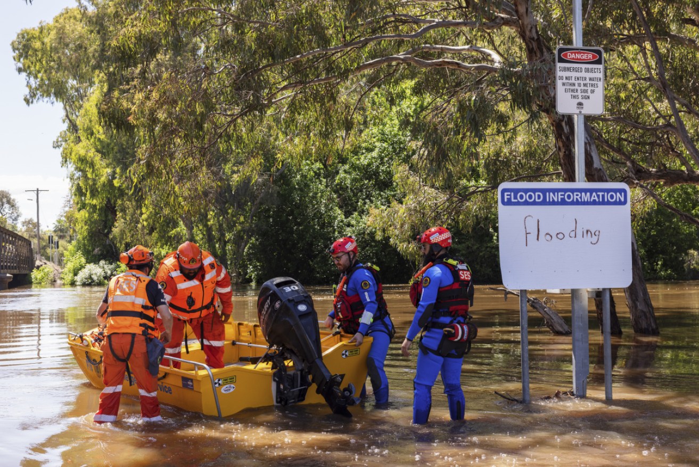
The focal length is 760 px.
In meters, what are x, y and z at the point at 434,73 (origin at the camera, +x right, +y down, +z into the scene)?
(1.95, -3.66, 17.39)

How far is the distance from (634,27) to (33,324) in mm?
16455

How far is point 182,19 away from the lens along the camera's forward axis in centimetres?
1339

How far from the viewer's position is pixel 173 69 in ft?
46.1

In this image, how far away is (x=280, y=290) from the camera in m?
7.93

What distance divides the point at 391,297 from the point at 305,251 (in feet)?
49.9

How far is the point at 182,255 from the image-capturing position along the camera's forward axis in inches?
340

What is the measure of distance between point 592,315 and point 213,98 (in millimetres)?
12404

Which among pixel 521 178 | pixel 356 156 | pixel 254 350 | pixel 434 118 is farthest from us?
pixel 356 156

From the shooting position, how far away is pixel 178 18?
43.9ft

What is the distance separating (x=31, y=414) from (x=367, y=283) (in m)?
4.03

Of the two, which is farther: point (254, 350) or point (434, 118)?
point (434, 118)

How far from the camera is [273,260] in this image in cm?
4466

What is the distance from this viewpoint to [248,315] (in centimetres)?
2188

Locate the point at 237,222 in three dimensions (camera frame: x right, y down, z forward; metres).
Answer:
(-6.30, -0.64, 42.81)

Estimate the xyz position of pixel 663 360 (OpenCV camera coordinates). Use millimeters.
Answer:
(4911, 1985, 11883)

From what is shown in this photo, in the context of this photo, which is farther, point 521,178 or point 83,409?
point 521,178

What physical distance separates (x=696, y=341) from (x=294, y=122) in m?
9.01

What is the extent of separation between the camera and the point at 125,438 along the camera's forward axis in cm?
717

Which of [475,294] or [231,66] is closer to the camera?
[231,66]

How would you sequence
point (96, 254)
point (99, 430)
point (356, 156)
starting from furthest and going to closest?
1. point (96, 254)
2. point (356, 156)
3. point (99, 430)

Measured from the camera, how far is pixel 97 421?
7672 millimetres

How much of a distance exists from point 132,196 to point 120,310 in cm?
3302
